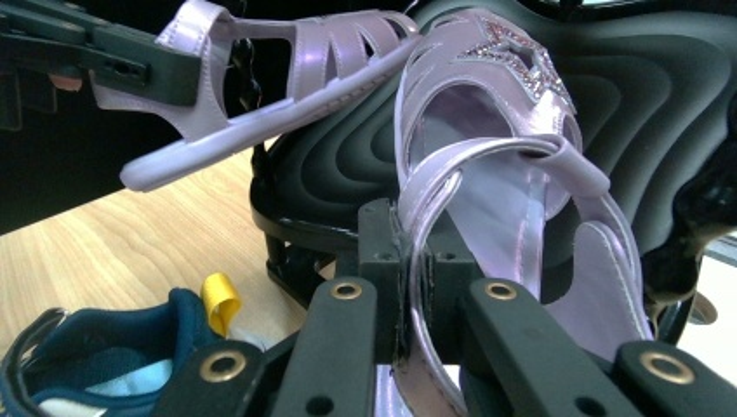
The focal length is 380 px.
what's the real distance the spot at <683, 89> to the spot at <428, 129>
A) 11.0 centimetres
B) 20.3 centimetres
B
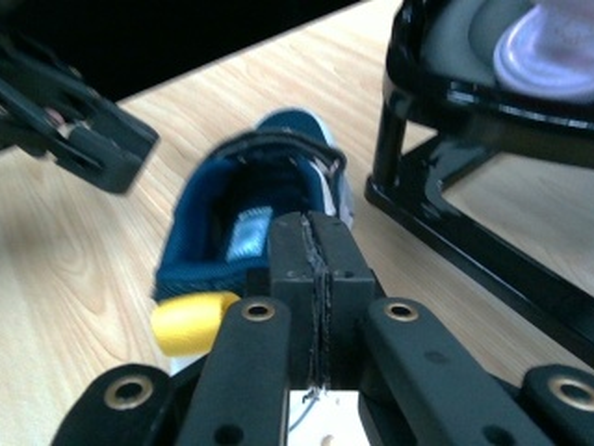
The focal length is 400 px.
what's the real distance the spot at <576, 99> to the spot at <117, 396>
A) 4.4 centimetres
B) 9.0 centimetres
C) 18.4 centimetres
C
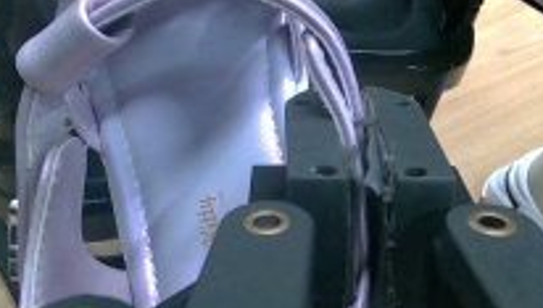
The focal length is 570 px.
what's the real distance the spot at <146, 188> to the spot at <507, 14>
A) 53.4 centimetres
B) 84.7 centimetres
A
